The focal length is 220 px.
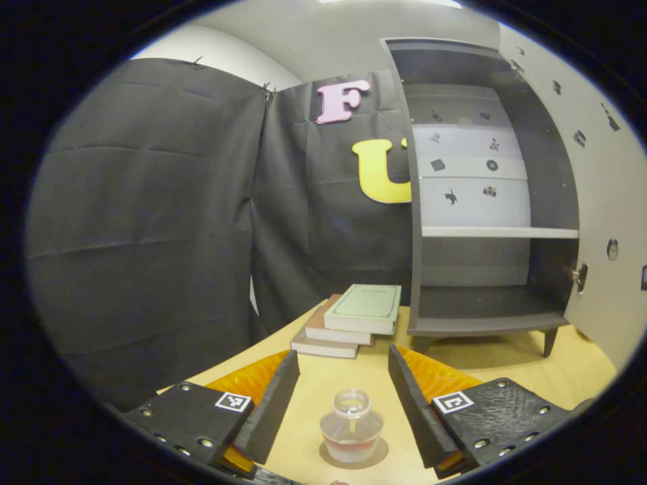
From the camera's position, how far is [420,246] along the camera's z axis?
14.50 inches

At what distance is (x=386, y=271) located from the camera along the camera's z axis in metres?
0.833

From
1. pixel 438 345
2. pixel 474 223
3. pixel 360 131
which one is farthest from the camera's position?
pixel 360 131

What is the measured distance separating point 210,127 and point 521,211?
4.536 ft

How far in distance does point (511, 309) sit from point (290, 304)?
0.983 metres

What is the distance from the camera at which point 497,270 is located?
1.661ft

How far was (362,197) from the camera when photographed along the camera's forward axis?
2.844 feet

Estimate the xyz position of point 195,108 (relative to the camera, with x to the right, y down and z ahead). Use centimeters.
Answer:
(-66.7, -76.3, 73.4)

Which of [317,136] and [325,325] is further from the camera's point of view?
[317,136]

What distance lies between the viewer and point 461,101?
19.91 inches

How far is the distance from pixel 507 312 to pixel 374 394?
1.198 ft

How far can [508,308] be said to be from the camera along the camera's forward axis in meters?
0.346

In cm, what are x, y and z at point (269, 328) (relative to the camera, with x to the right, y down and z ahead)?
(-33.4, 57.9, 116.8)

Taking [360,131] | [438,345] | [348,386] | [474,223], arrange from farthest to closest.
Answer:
[360,131]
[474,223]
[438,345]
[348,386]

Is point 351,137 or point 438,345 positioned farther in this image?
point 351,137

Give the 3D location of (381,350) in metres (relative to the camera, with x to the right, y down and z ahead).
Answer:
(0.158, 0.348, 0.521)

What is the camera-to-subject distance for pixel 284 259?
1066 millimetres

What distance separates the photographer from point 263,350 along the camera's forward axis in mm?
541

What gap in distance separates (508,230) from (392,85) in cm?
108.5

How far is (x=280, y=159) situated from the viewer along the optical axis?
1.016 meters

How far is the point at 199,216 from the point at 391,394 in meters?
0.990

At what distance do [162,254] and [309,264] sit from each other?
67.2cm

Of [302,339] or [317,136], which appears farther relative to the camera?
[317,136]
